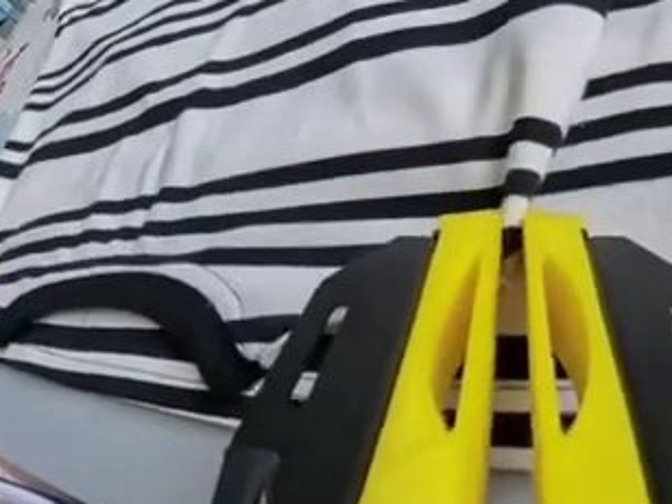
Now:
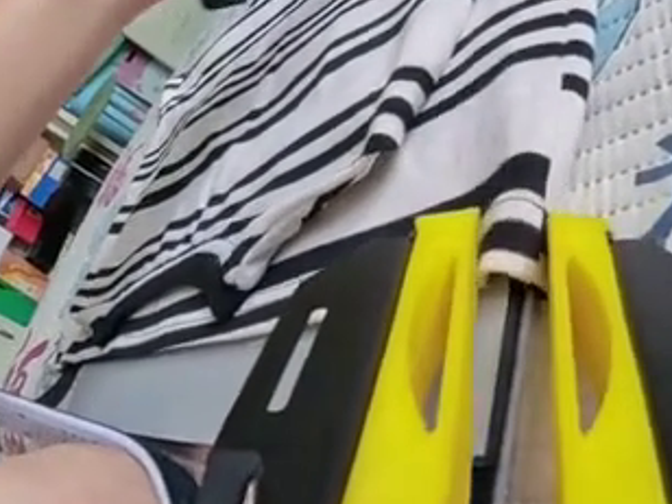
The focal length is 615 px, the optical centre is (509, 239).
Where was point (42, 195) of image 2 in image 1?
out of view
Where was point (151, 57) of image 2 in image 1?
out of view
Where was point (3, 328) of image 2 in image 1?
out of view
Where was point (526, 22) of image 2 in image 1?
out of view
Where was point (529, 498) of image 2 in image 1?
out of view
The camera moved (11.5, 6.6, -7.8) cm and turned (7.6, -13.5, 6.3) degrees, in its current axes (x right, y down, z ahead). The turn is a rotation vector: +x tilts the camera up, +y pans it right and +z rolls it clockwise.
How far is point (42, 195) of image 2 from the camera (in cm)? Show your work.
Match in image 1: out of view, so can't triangulate
Estimated depth ≈ 270.2 cm
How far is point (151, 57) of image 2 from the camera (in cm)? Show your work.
Match in image 1: out of view, so can't triangulate
Estimated depth ≈ 317.4 cm
